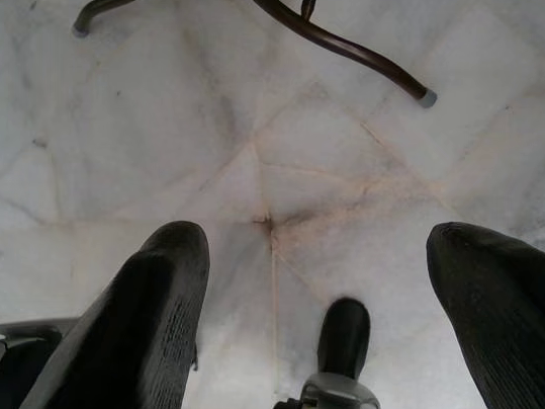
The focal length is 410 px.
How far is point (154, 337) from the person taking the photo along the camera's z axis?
6.0cm

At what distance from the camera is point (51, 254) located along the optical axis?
72.5 centimetres

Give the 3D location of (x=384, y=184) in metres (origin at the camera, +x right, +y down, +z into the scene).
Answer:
(0.173, -0.029, 0.638)

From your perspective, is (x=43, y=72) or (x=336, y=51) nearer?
(x=336, y=51)

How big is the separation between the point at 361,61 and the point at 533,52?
0.286m

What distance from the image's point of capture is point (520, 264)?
0.071 m

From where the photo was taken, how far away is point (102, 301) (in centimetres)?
6.5

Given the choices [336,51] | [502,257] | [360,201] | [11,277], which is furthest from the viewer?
[11,277]

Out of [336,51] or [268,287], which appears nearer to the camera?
[336,51]

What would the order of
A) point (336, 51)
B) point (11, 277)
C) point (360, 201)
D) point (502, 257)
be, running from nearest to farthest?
point (502, 257) < point (336, 51) < point (360, 201) < point (11, 277)

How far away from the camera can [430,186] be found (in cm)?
62.8

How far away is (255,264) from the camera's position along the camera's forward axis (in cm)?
65.7

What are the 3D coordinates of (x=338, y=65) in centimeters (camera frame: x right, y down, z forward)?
(10.6, -22.5, 66.9)

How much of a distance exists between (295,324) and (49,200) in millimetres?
499

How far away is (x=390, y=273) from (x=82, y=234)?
0.528 metres

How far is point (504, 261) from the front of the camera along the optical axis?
73 millimetres

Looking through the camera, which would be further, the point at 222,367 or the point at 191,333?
the point at 222,367

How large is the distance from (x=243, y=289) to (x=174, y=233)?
1.907ft

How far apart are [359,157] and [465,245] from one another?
57.9 cm

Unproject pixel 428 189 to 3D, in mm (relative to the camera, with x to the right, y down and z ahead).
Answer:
(237, -21, 628)

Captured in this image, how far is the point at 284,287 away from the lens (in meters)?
0.645

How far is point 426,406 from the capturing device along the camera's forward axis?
0.597 meters

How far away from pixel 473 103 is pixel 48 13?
81.5 cm
